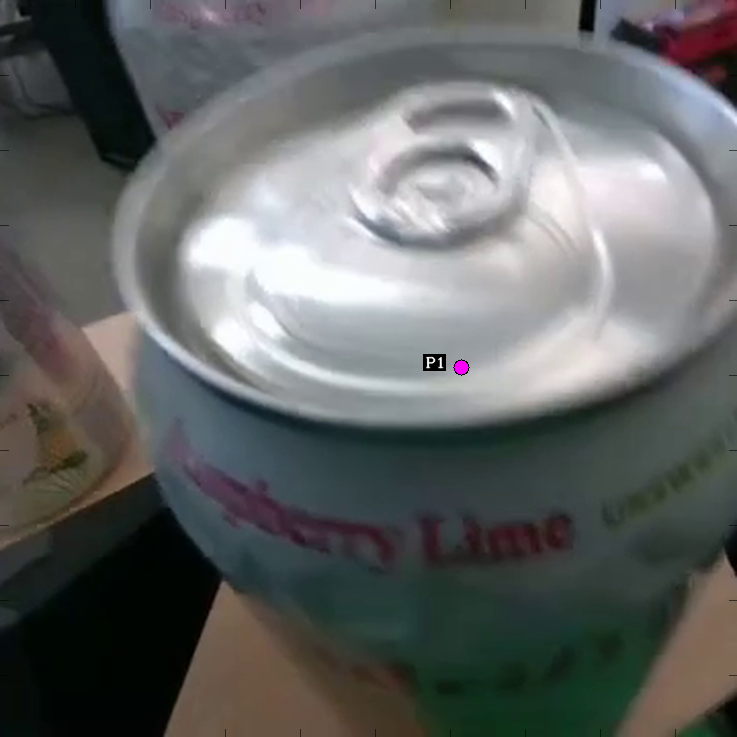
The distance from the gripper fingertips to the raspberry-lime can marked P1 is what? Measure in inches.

2

